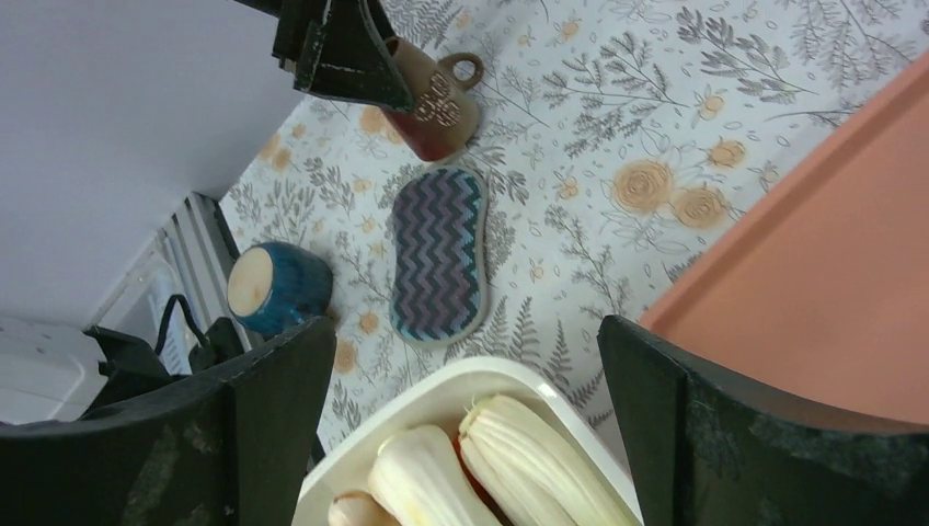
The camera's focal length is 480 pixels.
To drag the blue mug at (278, 290) away from the dark brown mug at (436, 128), should I pull it leftward in the picture?
A. no B. yes
B.
Sorting the blue mug at (278, 290) and the handle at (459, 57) by pixel x in ascending order, which comes first, the handle or the blue mug at (278, 290)?
A. the handle B. the blue mug
B.
A horizontal line sweeps down the photo from the top edge. Which of the blue mug at (278, 290) or the dark brown mug at (436, 128) does it touch first?
A. the blue mug B. the dark brown mug
B.
